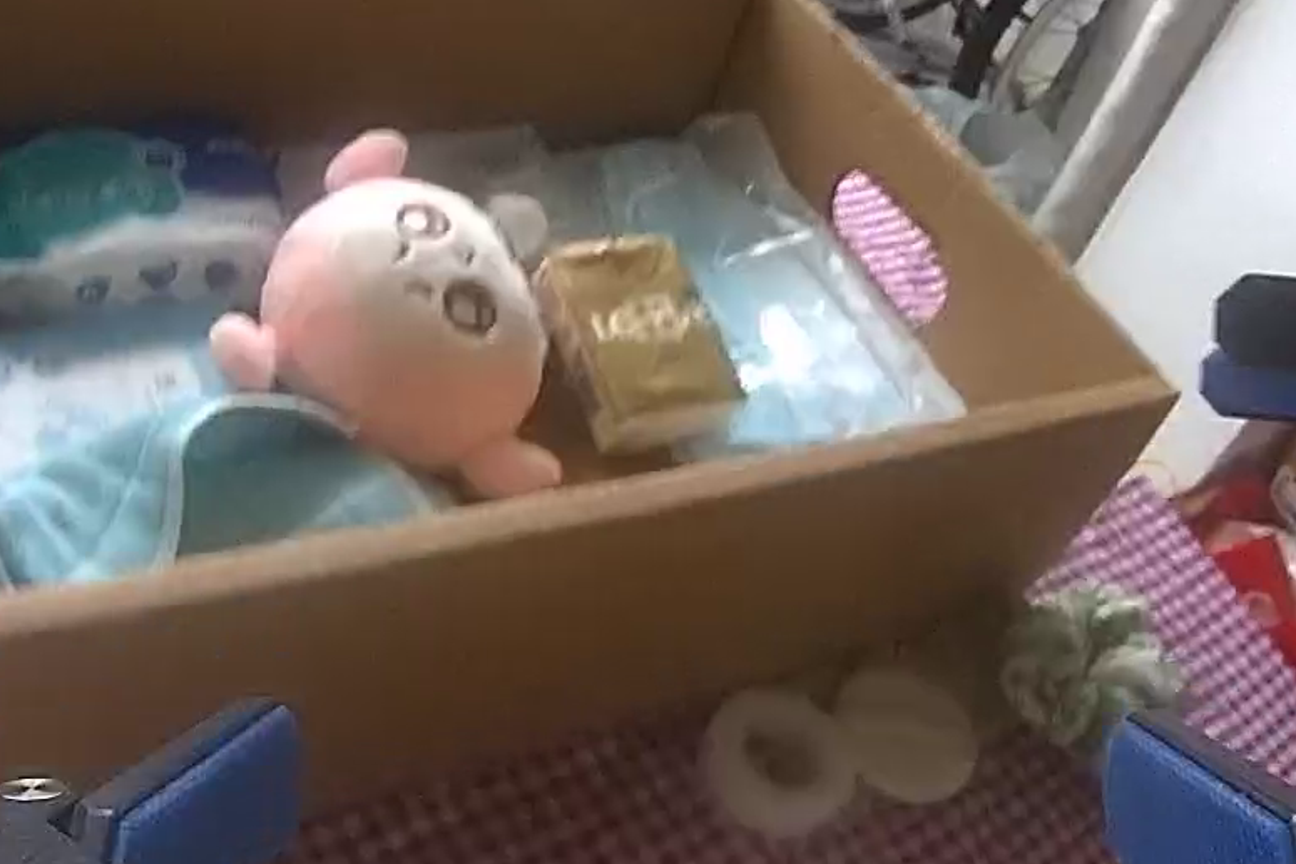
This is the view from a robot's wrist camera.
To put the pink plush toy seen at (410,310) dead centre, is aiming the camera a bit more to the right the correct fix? no
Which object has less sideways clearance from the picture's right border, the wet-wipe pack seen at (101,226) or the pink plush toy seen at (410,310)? the pink plush toy
